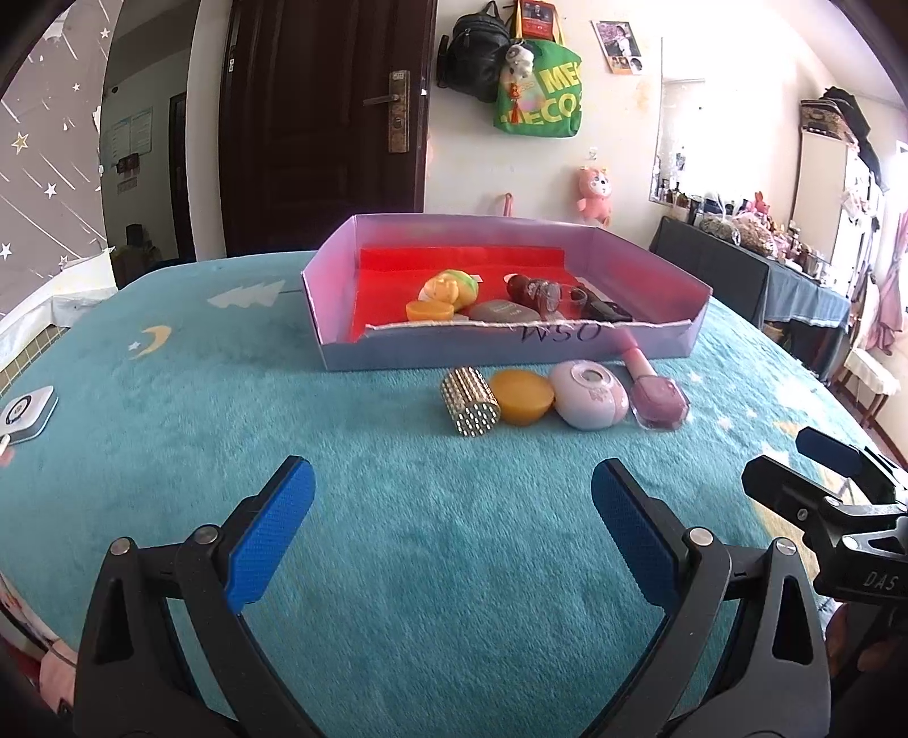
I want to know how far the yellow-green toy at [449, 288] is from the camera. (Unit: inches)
11.2 inches

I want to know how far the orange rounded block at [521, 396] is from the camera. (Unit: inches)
7.3 inches

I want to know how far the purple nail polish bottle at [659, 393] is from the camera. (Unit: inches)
7.5 inches

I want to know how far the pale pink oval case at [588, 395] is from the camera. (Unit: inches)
7.1 inches

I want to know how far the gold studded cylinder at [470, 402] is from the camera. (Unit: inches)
6.8 inches

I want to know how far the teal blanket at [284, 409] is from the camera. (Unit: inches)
7.4 inches

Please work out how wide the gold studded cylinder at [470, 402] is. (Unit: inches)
1.0 inches

